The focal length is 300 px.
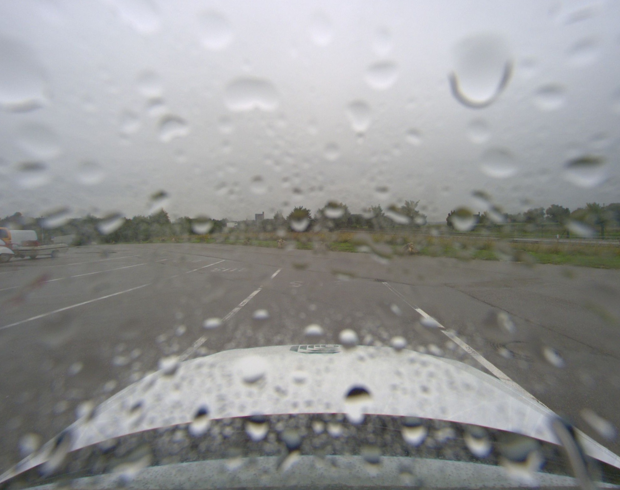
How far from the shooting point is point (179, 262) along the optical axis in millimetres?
15323

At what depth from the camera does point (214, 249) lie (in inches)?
977

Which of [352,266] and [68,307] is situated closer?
[68,307]

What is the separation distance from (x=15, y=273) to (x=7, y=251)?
1.31 m

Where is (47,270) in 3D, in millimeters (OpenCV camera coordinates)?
(-15710, 1462, 18017)

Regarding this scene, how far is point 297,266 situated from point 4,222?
48.9m

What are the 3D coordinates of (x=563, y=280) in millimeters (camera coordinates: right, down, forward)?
(6663, 915, 7874)

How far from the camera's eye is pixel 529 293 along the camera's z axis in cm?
673

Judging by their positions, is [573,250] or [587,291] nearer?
[587,291]

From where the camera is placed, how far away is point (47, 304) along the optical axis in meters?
6.79

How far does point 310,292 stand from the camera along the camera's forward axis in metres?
7.59

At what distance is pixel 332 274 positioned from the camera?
428 inches

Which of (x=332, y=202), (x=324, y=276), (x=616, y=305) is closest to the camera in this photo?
(x=616, y=305)

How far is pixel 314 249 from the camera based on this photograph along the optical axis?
21.0m

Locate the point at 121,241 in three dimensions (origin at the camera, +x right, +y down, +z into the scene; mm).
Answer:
(-40603, -904, 64504)

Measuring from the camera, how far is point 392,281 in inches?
363

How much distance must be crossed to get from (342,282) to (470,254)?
846cm

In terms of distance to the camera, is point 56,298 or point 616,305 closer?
point 616,305

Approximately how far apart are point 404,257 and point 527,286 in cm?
747

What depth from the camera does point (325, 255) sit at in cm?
1723

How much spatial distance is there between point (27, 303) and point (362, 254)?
1386cm

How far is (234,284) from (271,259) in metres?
7.28

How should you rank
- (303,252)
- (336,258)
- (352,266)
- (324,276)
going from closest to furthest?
1. (324,276)
2. (352,266)
3. (336,258)
4. (303,252)
